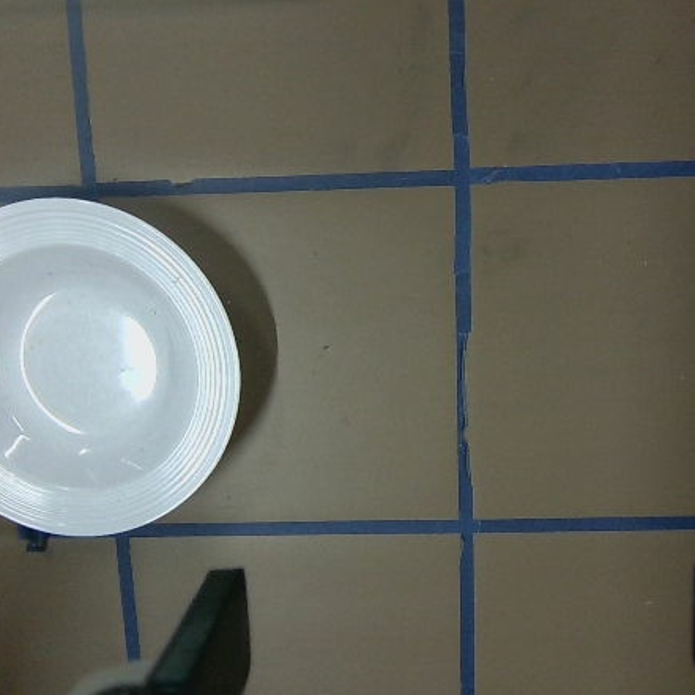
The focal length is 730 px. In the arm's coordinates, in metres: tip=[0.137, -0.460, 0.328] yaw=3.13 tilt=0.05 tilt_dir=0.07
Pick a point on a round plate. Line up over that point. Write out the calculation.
Round plate: at (73, 364)
Where the gripper would land: (455, 355)
Error right in the picture: about -0.258 m
Error up in the picture: about -0.002 m
Picture right, in the arm's axes = (cos(yaw), sin(yaw)) = (cos(3.13), sin(3.13)) = (-1.000, 0.012)
Picture up, in the arm's axes = (-sin(yaw), cos(yaw)) = (-0.012, -1.000)
Move = error right * picture right + error up * picture up = -0.258 * (-1.000, 0.012) + (-0.002) * (-0.012, -1.000) = (0.258, -0.001) m
Target = tip + move = (0.137, -0.460) + (0.258, -0.001) = (0.395, -0.461) m
Length of the move = sqrt(0.258^2 + (-0.001)^2) = 0.258 m
Lined up before the move (within 0.02 m)? 0.258 >= 0.02, so no
